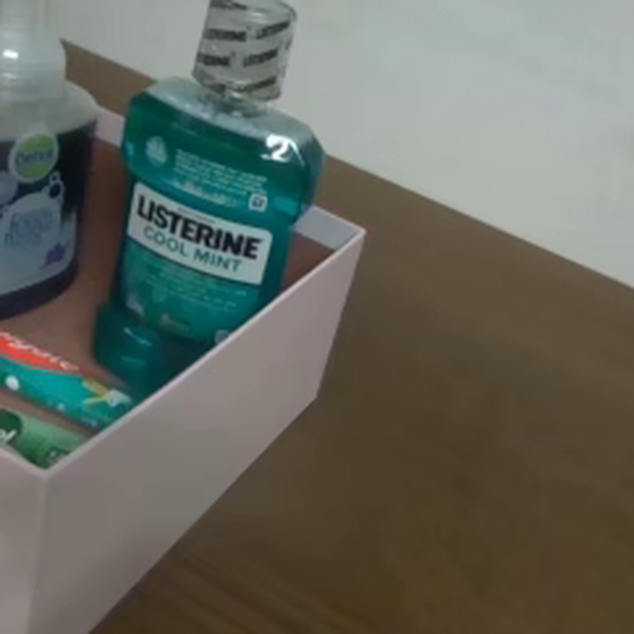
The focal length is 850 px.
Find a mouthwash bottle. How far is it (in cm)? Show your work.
Position in the image: (221, 153)
Edges: (129, 180), (302, 209)
Apparent span = √((302 − 129)² + (209 − 180)²) = 175 px
Actual span ≈ 7.0 cm
Depth = focal length × actual span ÷ apparent span = 850 × 7.0 ÷ 175 = 34.0 cm
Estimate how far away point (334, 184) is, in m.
0.63
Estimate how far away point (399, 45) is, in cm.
62.8
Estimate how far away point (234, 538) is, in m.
0.32
